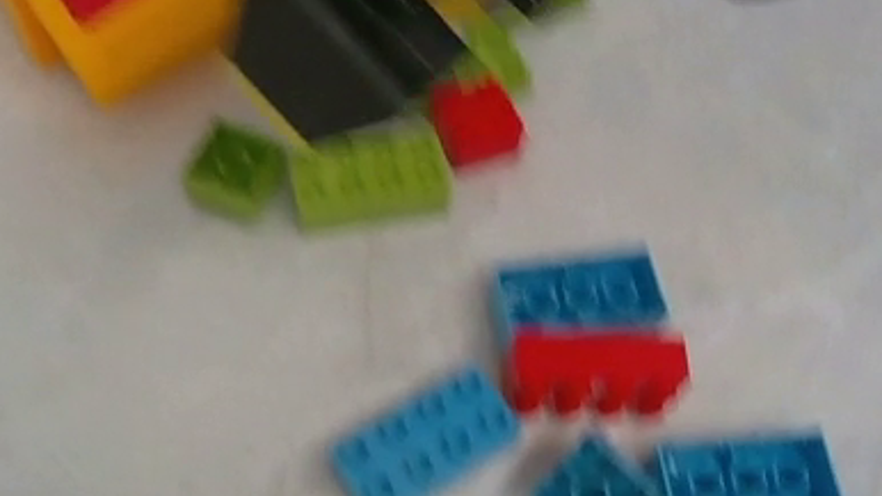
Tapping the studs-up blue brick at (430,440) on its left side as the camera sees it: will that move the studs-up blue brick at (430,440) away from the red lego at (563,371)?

No

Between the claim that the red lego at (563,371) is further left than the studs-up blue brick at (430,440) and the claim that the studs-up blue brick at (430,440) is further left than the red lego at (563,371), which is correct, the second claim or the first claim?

The second claim

